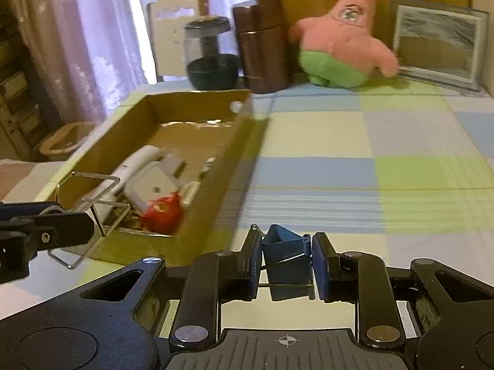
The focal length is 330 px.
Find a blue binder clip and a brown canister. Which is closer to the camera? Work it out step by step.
Blue binder clip: pixel (286, 250), depth: about 12.1 cm
Brown canister: pixel (259, 21), depth: about 61.1 cm
Comparison: 12.1 < 61.1
Answer: blue binder clip
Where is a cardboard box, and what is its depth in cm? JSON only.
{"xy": [196, 126], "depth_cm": 58.9}
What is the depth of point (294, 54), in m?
0.701
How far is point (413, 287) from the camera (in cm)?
8.2
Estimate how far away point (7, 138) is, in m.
1.489
